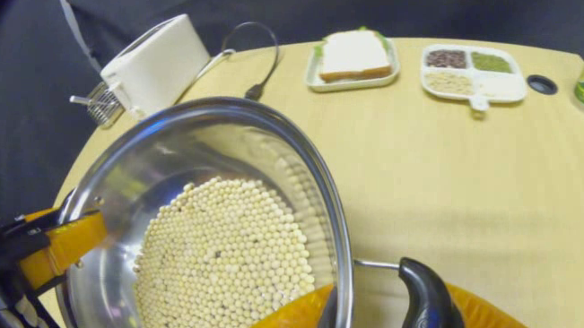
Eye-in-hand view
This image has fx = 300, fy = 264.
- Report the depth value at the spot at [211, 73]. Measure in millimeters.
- I'd say 635 mm.
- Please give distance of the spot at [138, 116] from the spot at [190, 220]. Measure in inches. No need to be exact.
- About 16 in, straight-line.
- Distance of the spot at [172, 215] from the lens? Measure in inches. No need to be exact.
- Estimated at 10 in.
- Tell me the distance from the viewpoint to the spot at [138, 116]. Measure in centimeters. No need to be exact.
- 54 cm, roughly.
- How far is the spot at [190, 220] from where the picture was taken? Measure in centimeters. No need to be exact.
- The spot at [190, 220] sits about 25 cm away.
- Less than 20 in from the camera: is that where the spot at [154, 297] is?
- yes
